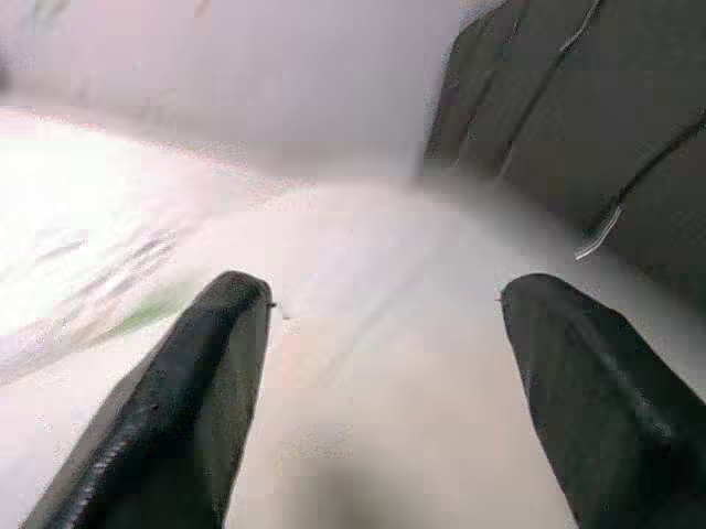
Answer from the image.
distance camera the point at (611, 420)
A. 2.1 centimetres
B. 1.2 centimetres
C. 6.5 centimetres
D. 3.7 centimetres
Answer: C
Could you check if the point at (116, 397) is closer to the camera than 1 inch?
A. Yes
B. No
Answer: B
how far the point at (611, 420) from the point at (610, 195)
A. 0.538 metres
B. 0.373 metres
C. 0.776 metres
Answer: B
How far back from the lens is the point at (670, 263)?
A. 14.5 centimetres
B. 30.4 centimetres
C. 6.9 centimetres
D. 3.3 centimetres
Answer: B
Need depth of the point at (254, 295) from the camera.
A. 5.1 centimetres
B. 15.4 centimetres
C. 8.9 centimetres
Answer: C
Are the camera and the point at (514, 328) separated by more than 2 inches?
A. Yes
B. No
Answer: A
